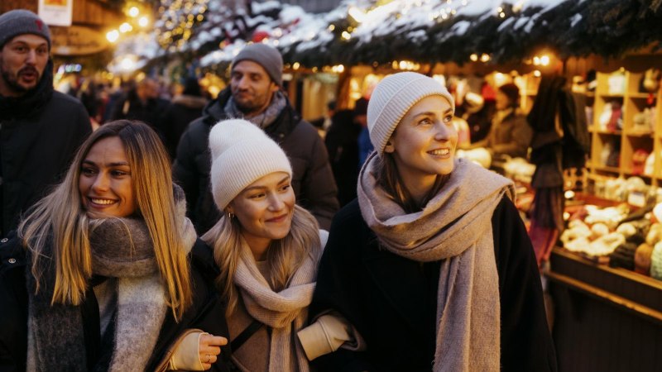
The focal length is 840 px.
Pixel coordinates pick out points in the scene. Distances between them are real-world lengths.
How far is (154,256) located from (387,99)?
102 centimetres

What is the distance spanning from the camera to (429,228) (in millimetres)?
2928

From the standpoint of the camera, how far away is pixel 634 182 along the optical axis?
821cm

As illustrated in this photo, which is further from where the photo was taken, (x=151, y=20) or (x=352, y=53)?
(x=151, y=20)

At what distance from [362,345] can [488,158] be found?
602cm

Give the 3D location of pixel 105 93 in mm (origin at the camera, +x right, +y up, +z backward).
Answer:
(-6825, 2793, -25547)

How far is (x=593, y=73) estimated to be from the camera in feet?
27.6

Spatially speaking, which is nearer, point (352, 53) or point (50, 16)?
point (50, 16)

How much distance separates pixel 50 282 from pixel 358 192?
45.7 inches

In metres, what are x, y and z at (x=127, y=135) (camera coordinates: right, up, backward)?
(-0.74, 0.18, -3.06)

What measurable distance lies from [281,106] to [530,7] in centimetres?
219

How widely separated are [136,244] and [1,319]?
19.3 inches

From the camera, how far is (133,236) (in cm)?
291

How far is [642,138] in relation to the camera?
9.35 metres

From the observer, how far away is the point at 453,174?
308 cm

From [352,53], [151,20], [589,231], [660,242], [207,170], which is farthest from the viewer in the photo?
[151,20]

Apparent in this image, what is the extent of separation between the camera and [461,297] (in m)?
2.87

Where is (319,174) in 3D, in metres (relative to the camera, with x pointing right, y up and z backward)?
(-0.07, 0.07, -5.03)

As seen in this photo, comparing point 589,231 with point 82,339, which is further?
point 589,231

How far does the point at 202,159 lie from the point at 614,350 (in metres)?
3.41

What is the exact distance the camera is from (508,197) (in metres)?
3.06

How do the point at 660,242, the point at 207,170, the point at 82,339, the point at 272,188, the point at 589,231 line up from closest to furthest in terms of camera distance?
the point at 82,339
the point at 272,188
the point at 207,170
the point at 660,242
the point at 589,231

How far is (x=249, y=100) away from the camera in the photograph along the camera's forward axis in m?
4.98
